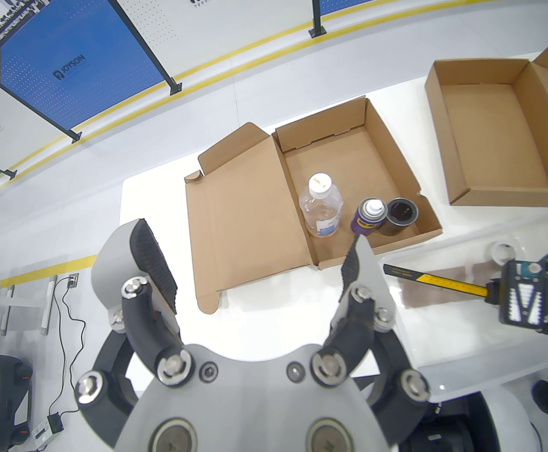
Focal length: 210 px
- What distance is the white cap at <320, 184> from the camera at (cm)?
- Around 27.3 cm.
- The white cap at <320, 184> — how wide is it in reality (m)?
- Probably around 0.030 m.
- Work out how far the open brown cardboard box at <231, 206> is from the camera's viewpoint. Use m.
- Maybe 0.480 m.
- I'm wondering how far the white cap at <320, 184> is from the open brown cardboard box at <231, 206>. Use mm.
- The distance is about 254 mm.
